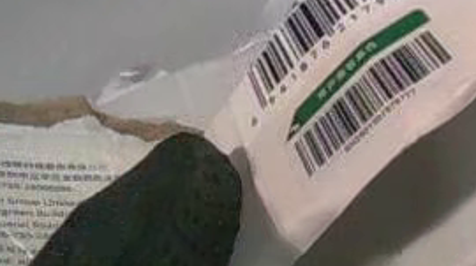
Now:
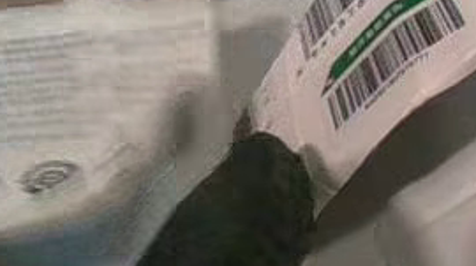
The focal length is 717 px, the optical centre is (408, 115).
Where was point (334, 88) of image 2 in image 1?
moved
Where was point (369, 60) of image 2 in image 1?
moved
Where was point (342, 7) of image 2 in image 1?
moved
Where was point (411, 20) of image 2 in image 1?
moved
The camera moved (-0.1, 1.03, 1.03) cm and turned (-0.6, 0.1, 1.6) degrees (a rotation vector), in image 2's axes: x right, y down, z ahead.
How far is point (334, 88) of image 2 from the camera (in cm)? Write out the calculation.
Same point in image 1: it moved, so can't triangulate
Estimated depth ≈ 11.4 cm
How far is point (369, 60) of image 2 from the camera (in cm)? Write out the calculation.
Same point in image 1: it moved, so can't triangulate
Estimated depth ≈ 11.0 cm
